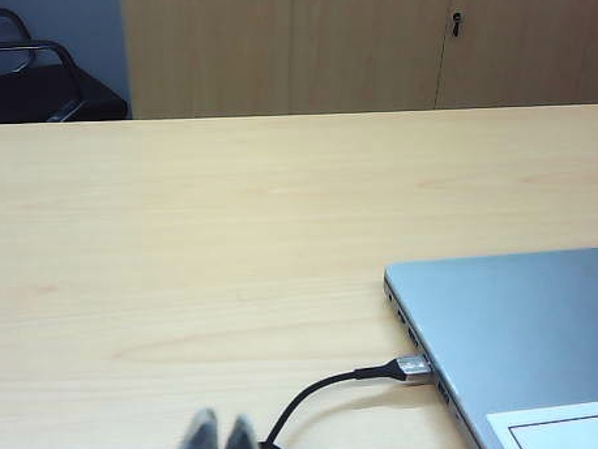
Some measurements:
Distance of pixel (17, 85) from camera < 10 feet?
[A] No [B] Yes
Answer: [B] Yes
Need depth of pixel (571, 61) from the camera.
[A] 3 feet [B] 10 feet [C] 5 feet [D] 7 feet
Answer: [D] 7 feet
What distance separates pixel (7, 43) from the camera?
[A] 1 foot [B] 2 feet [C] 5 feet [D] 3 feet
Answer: [C] 5 feet
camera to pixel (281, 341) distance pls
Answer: 1 foot
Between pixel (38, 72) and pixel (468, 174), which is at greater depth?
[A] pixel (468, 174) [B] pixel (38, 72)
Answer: [B] pixel (38, 72)
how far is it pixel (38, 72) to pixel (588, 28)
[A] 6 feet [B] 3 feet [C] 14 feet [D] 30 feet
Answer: [A] 6 feet
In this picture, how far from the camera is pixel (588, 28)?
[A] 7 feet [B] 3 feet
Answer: [A] 7 feet
